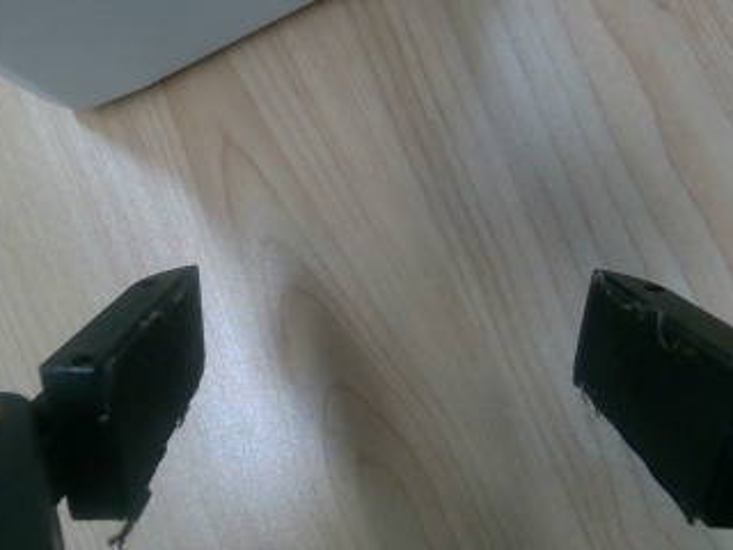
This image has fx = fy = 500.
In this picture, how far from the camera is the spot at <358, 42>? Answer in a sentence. Its depth is about 14.4cm.
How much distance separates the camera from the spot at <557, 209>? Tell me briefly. 14.1cm from the camera.
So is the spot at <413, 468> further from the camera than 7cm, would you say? yes
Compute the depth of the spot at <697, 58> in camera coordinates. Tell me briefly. 14.3cm from the camera.
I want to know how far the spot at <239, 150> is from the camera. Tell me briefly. 14.2cm, roughly.
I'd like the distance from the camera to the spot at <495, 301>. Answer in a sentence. The spot at <495, 301> sits about 13.9cm away.
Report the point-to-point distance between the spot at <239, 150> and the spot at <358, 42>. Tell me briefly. ~4.6cm
